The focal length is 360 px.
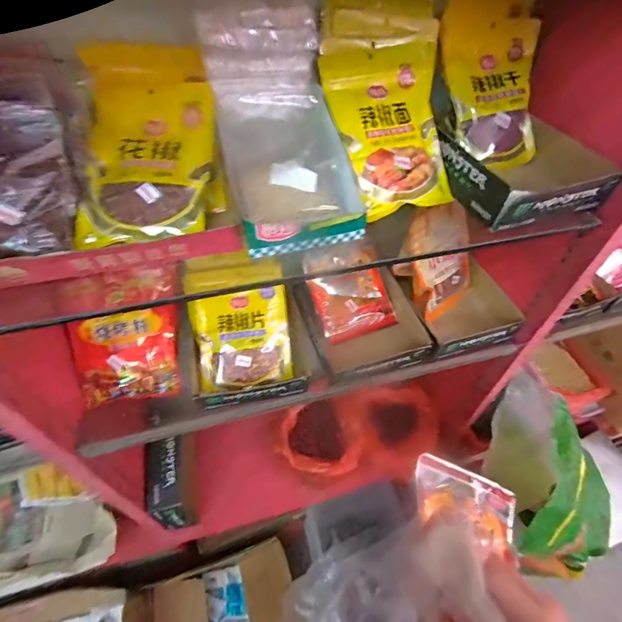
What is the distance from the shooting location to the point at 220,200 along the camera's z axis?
0.450 metres

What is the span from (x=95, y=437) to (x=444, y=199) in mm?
613

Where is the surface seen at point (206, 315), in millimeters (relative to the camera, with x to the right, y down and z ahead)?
(-169, 8, 588)

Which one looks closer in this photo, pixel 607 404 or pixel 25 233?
pixel 25 233

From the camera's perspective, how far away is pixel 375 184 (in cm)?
46.6

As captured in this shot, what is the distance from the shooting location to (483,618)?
0.307 meters

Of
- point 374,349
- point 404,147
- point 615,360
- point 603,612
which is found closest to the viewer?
point 404,147

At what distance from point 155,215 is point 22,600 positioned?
3.682ft

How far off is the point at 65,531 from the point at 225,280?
0.713 m

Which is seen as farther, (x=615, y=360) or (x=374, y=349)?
(x=615, y=360)

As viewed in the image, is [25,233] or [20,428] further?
[20,428]

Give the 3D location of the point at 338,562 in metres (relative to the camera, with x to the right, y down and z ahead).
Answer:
(0.065, 0.608, 0.882)

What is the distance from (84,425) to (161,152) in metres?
0.404

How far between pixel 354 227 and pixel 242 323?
10.50 inches

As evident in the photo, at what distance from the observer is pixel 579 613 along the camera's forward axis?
123.9 centimetres

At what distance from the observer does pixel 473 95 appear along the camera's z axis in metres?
0.503

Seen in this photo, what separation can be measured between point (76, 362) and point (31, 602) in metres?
0.946

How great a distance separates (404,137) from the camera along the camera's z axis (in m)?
0.478

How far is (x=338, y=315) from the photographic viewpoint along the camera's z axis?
67.2 cm

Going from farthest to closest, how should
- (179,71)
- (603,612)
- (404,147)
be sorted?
(603,612) > (404,147) > (179,71)

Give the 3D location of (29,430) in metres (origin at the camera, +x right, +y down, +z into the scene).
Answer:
(-0.336, 0.142, 0.434)

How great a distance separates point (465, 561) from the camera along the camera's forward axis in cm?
32.2

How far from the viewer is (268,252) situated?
1.324ft
